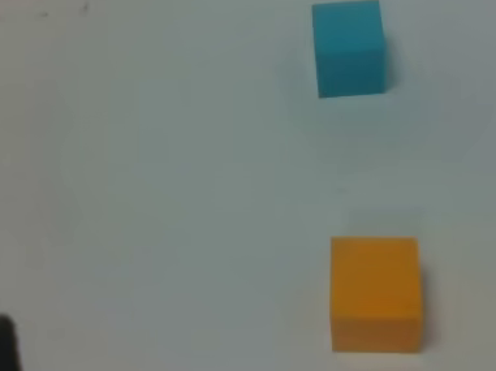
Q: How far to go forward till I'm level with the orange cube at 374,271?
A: roughly 203 mm
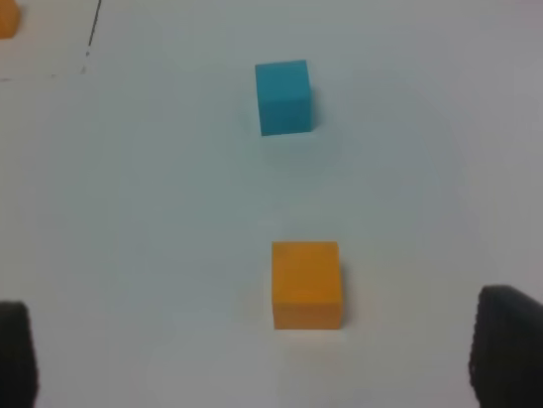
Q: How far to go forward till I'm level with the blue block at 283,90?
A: roughly 335 mm
